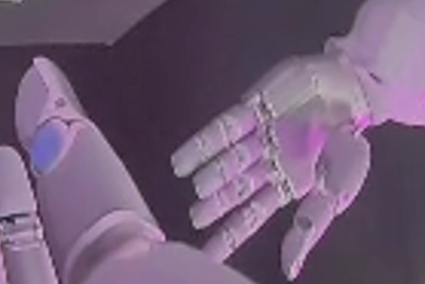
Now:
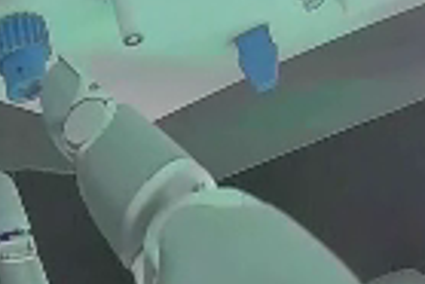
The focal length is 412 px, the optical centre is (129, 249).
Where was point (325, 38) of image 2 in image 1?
out of view
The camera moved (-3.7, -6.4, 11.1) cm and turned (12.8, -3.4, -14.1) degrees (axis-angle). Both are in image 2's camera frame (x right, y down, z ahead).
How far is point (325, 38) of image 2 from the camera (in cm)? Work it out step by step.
In image 1: out of view, so can't triangulate
Estimated depth: about 23.2 cm
